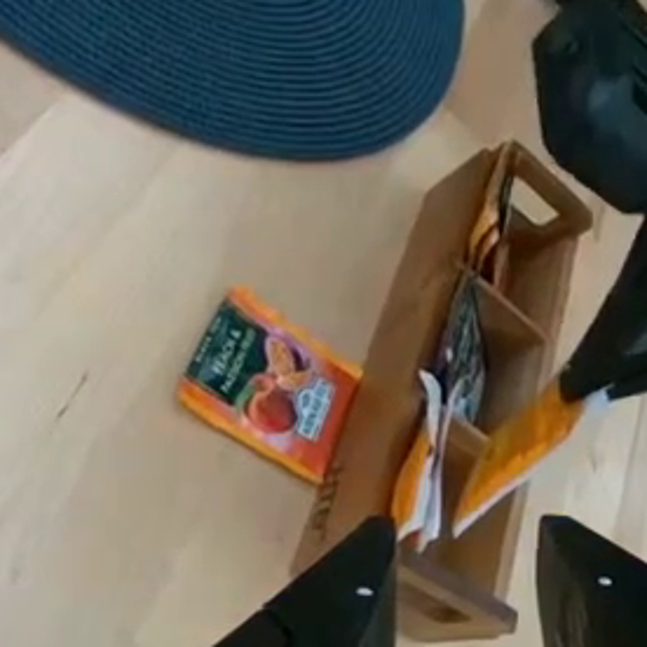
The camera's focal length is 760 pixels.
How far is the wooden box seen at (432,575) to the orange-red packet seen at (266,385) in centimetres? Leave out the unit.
11.2
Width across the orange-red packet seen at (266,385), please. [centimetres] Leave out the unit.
7.4
